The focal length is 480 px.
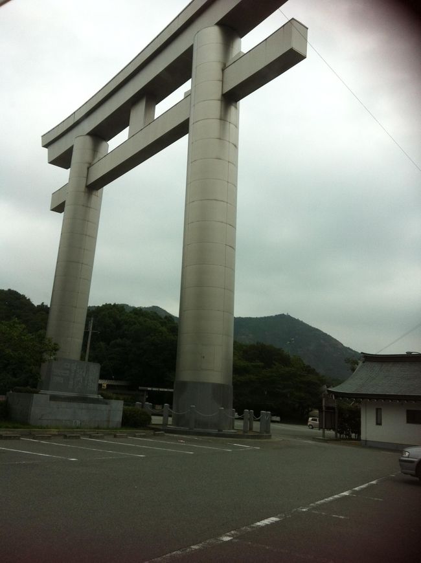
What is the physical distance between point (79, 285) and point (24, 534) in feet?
98.4

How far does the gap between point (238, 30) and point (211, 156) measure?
780cm

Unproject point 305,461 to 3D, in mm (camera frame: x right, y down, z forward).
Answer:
(2795, 5295, 14109)

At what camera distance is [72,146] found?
37.5 m

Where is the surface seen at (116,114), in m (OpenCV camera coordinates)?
(-6.44, -11.51, 32.94)

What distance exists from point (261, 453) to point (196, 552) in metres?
11.0

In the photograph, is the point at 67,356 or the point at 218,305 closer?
the point at 218,305

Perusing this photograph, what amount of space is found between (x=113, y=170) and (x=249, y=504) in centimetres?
2845

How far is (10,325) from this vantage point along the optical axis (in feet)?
70.2

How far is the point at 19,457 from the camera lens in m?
10.2

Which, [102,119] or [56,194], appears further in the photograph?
[56,194]

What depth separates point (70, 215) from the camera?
34750 millimetres

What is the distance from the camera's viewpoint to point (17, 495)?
6.59 meters

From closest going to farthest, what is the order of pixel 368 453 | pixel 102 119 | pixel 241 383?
1. pixel 368 453
2. pixel 102 119
3. pixel 241 383

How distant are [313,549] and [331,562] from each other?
0.41 meters

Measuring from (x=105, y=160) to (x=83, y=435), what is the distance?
21.8 meters

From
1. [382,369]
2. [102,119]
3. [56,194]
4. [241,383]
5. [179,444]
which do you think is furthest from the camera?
[241,383]

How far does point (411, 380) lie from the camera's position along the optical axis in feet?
83.1

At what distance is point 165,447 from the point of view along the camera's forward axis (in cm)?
1480

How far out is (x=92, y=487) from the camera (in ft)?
24.6

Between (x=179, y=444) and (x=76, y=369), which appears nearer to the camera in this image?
(x=179, y=444)

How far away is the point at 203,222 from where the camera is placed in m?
23.6

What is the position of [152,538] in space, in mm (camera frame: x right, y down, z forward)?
(-613, 2717, 5066)
